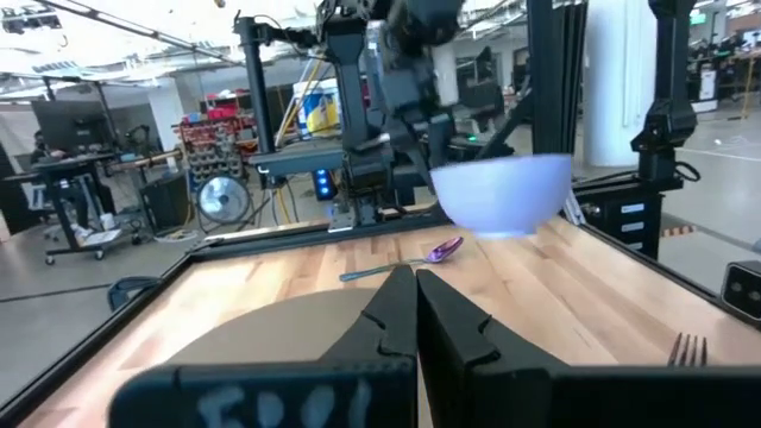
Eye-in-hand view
Prompt: If I tell the robot to shift its gripper rightward in the camera frame, will that help it reach the blue-green spoon-like handle?
A: no
B: yes
Response: A

Prompt: From the wrist camera's view, if the gripper slides left, is it moving away from or toward the blue-green spoon-like handle?
A: away from
B: toward
Response: B

